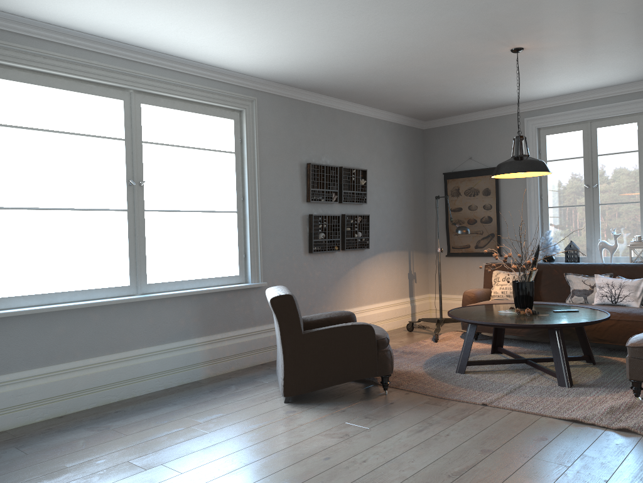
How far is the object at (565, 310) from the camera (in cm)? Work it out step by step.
Edge pixels: (553, 311), (579, 310)
Real span ≈ 22.3 cm
Span in the image = √((579 - 553)² + (311 - 310)²) = 26 px
Focal length ≈ 560 px
Distance = focal length × real span / span in the image = 560 × 22.3 / 26 = 480.3 cm
